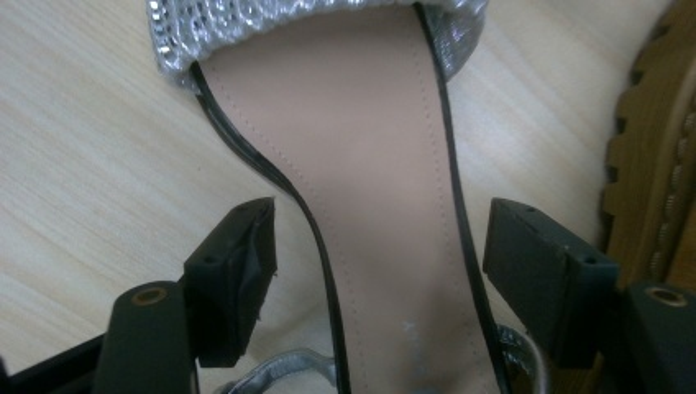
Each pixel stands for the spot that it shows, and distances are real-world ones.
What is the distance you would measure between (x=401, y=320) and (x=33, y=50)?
0.161 m

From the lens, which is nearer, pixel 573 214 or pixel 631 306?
pixel 631 306

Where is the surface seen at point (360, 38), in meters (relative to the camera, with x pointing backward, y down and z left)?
(-0.116, -0.051, -0.004)

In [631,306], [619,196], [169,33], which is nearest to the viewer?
[631,306]

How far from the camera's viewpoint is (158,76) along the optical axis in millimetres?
131

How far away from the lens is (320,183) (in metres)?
0.119

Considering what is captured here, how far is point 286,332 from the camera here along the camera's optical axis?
149 millimetres

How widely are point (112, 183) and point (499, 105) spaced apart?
152 mm

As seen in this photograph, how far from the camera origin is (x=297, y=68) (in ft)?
0.386

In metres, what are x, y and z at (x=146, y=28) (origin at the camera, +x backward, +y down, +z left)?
(-0.129, -0.061, 0.073)

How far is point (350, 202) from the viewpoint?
0.385 ft

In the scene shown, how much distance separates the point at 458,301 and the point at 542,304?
1.73 inches

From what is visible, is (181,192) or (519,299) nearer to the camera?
(519,299)

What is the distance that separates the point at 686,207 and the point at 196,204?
0.542ft

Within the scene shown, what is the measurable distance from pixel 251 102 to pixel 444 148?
65 mm

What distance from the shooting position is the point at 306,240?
0.143 m

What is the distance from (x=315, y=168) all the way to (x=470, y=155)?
6.2 cm

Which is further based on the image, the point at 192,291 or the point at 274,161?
the point at 274,161

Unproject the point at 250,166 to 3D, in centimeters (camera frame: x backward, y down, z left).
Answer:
(-13.8, -1.2, 3.7)

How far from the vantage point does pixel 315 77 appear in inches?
4.65

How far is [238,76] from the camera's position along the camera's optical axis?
11.8 centimetres

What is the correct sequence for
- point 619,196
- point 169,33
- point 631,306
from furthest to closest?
point 619,196, point 169,33, point 631,306

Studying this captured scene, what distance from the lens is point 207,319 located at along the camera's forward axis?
6.9 cm
